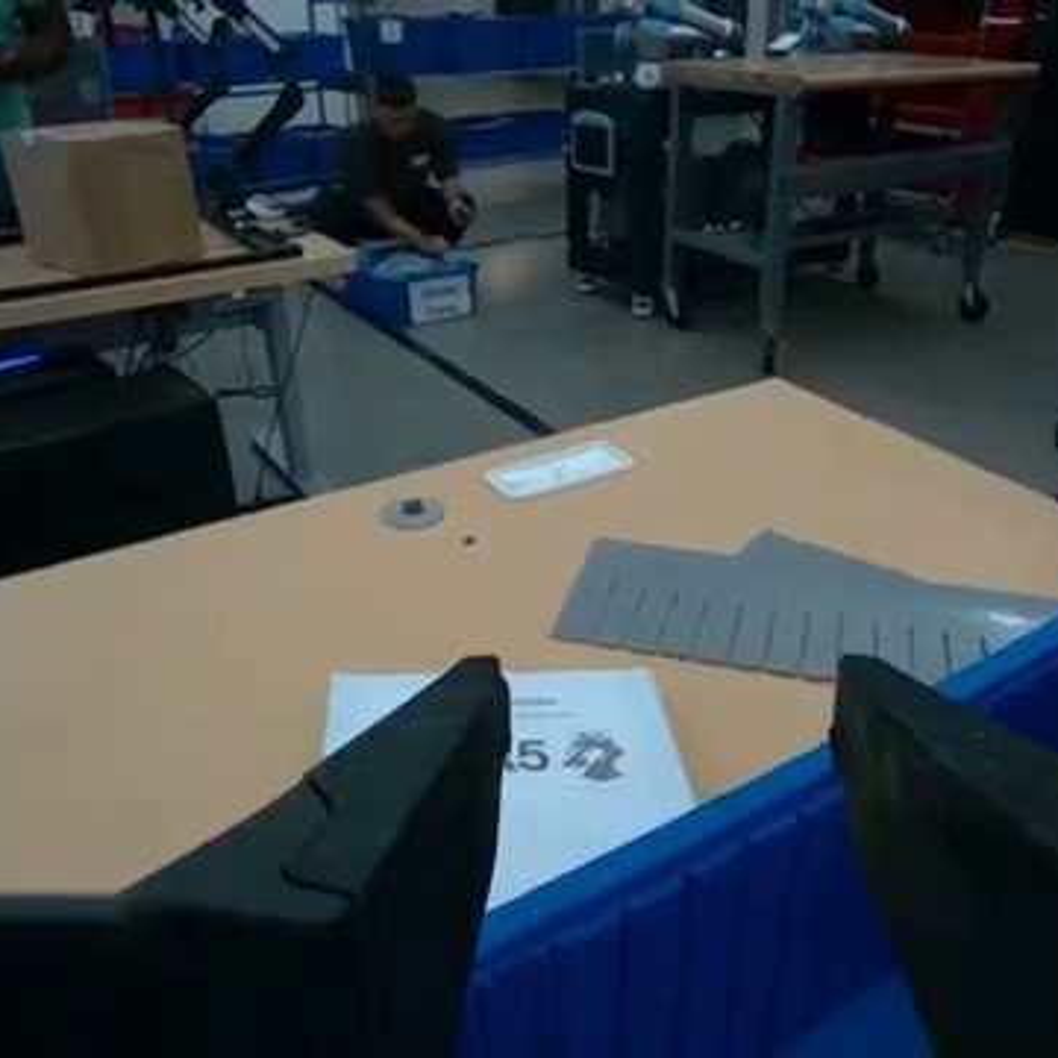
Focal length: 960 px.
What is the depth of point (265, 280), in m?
2.08
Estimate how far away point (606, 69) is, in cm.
410.9
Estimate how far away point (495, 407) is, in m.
3.18
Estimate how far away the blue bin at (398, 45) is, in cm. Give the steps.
Physical span: about 56.1 cm
Edges: (351, 45), (451, 45)
Span in pixels = 451 - 351 = 100 px
Distance = focal length * physical span / span in pixels = 960 * 56.1 / 100 = 538.6 cm
